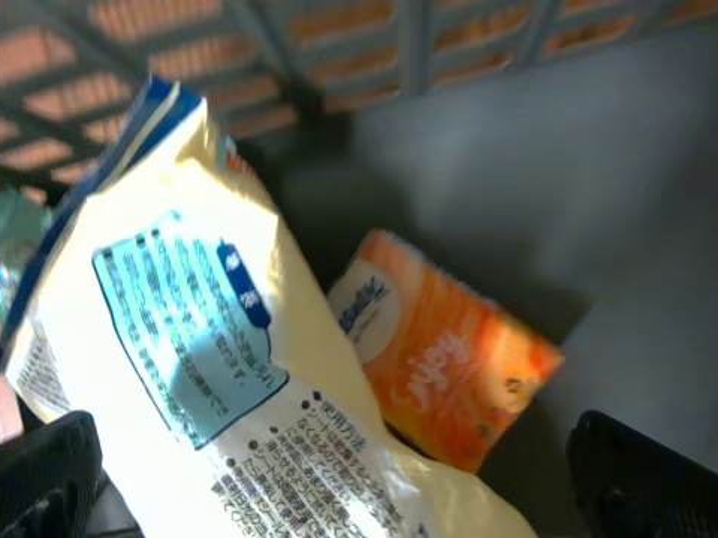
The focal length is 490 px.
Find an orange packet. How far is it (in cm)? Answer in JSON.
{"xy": [456, 363], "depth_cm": 15.5}
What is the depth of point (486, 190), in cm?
17.9
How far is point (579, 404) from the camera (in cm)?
17.8
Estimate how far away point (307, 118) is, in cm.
17.2
